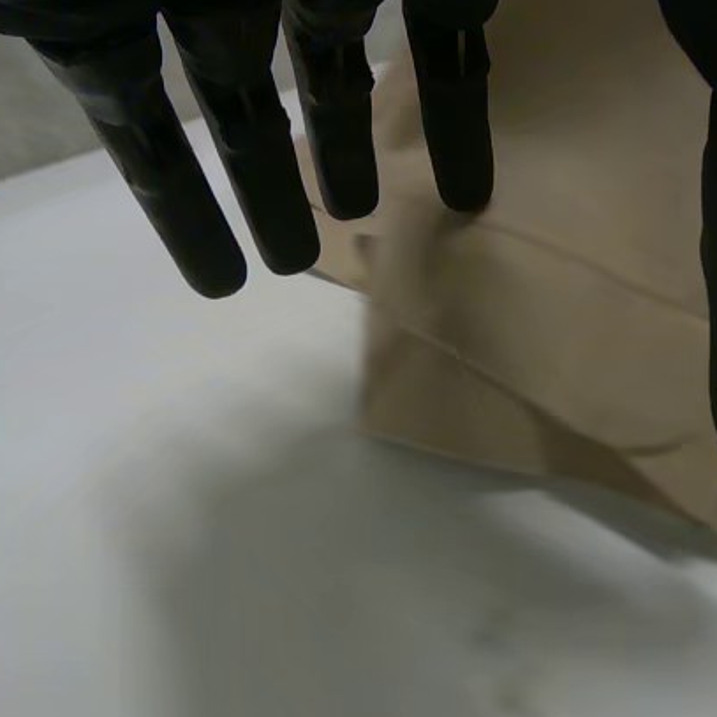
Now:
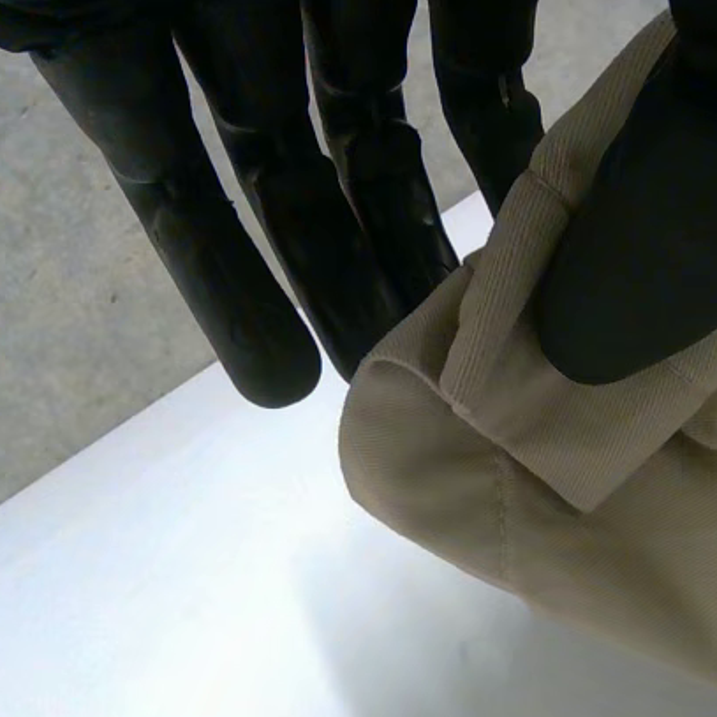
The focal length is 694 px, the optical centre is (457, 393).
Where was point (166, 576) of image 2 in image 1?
out of view
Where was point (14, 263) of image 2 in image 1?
out of view
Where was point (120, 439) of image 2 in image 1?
out of view
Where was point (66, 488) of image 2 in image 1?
out of view
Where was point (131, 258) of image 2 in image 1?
out of view
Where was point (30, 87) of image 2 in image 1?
out of view
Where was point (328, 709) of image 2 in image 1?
out of view
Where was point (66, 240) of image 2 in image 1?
out of view
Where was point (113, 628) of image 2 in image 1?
out of view
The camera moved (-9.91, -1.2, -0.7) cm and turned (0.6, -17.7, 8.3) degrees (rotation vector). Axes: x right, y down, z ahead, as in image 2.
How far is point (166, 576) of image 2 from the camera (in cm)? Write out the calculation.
Same point in image 1: out of view, so can't triangulate
Depth ≈ 36.1 cm
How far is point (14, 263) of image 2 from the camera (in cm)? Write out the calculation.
Same point in image 1: out of view, so can't triangulate
Depth ≈ 58.0 cm
